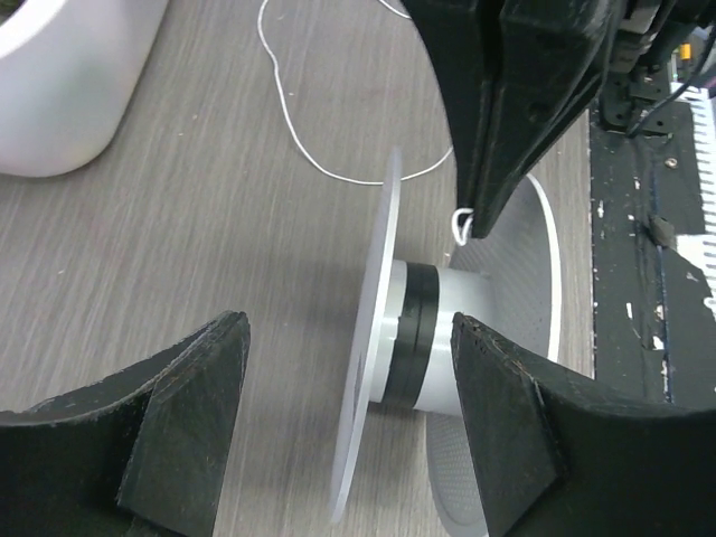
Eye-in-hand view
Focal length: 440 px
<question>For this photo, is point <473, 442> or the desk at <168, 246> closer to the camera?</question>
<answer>Point <473, 442>, I think.</answer>
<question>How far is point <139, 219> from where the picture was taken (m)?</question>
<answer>0.366 metres or so.</answer>
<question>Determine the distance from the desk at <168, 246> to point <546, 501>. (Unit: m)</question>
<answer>Roughly 0.346 metres in a straight line.</answer>
